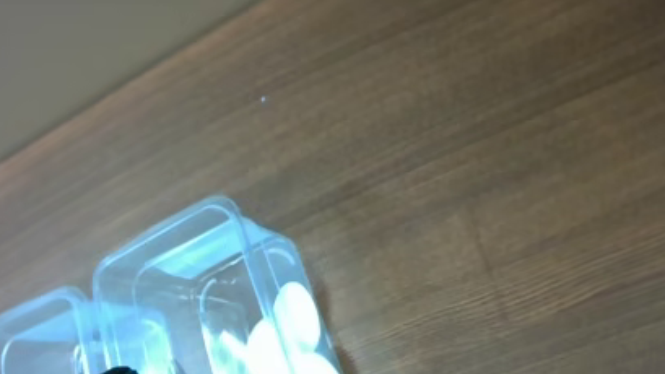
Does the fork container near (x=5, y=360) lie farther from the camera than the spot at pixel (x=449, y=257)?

Yes.

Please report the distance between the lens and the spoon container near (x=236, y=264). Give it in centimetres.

47.5

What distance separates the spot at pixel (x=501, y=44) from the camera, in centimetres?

42.7

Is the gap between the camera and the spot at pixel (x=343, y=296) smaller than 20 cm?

No.

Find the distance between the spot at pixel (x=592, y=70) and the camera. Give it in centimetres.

39.0

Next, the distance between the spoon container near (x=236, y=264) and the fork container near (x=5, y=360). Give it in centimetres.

20.2

